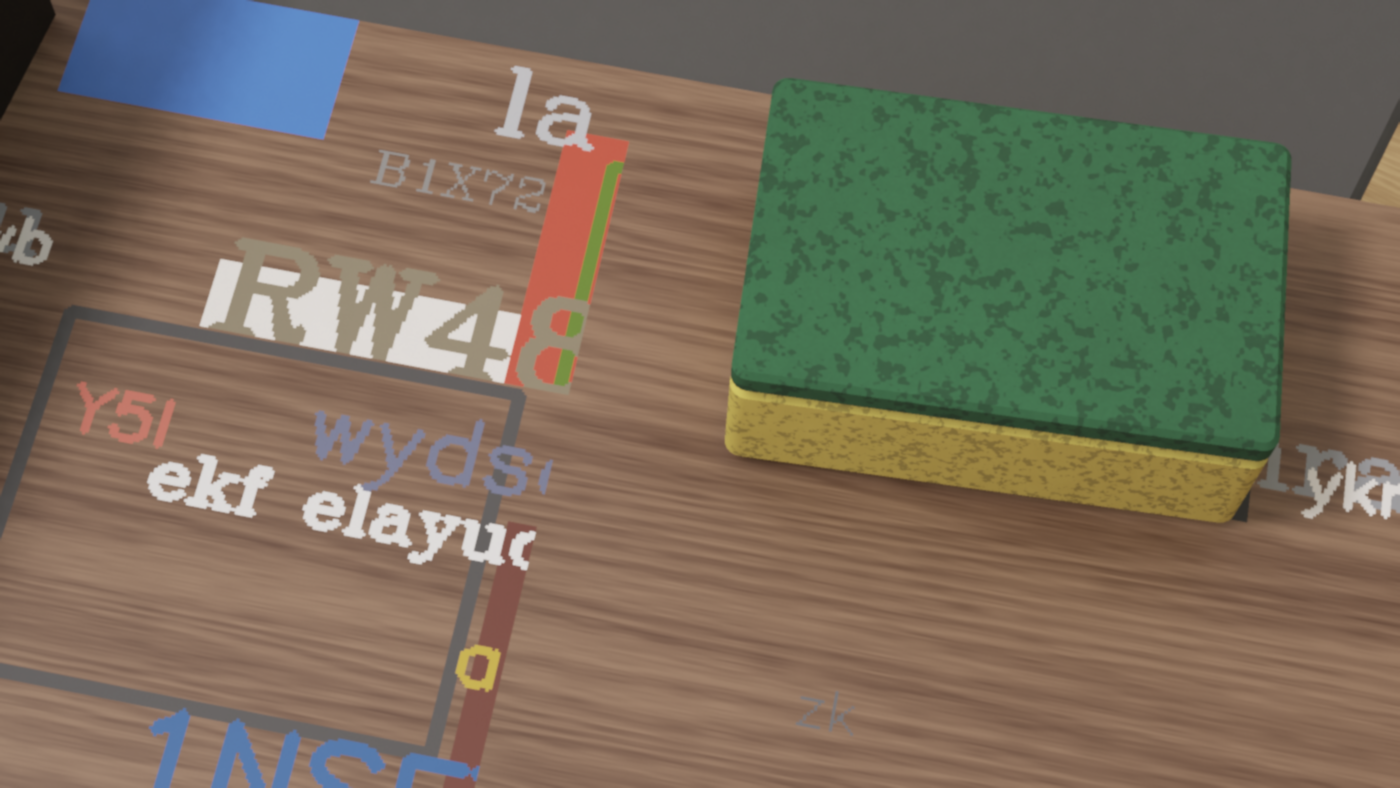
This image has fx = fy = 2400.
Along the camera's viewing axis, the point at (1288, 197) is 387 millimetres out.
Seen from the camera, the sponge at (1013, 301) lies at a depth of 377 millimetres.
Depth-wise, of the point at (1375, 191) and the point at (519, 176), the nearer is the point at (519, 176).
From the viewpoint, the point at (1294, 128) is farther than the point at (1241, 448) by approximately 62 millimetres.
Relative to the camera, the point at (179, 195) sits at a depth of 418 millimetres.
